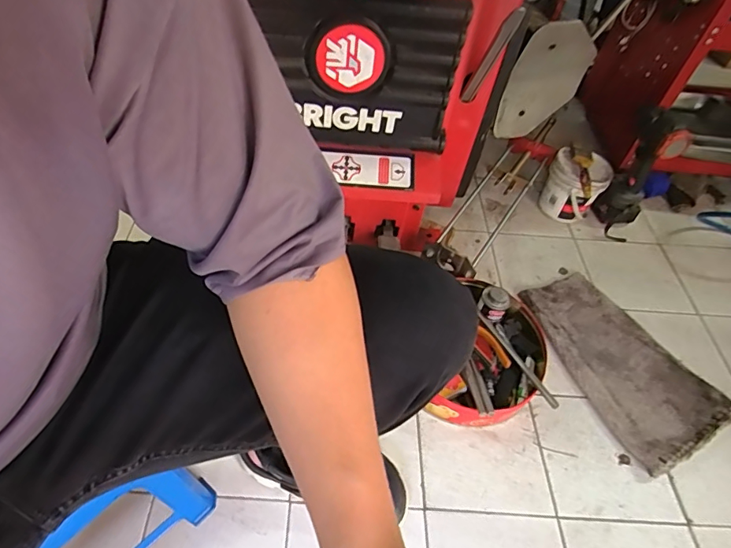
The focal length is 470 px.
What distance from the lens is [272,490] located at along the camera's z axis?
2.254 feet

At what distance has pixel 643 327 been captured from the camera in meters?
0.956

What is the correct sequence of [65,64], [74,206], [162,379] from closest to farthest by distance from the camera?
[65,64], [74,206], [162,379]

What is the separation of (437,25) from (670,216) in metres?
0.870

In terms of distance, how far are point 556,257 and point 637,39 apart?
578 mm

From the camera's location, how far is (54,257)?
0.650 feet

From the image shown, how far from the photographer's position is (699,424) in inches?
32.79

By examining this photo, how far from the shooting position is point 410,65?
69.2cm

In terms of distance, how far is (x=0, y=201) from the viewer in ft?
0.546

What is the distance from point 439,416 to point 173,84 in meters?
0.705

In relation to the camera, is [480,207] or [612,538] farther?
[480,207]

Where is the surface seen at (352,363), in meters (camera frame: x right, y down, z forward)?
(-0.009, 0.054, 0.287)

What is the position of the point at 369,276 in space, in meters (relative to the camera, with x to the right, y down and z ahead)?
(0.002, 0.002, 0.356)

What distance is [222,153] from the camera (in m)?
0.228

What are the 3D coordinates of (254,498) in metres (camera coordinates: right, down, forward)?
(-0.163, 0.328, 0.681)

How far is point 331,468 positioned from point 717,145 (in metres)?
1.316

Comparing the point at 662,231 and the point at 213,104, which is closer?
the point at 213,104

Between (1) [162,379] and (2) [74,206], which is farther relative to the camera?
(1) [162,379]

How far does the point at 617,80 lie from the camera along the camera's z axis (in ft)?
4.085

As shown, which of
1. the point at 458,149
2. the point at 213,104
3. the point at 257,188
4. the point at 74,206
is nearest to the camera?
the point at 74,206

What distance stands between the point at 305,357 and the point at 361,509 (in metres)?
0.085

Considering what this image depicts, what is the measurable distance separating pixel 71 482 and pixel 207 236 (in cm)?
23.5

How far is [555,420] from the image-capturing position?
2.719ft
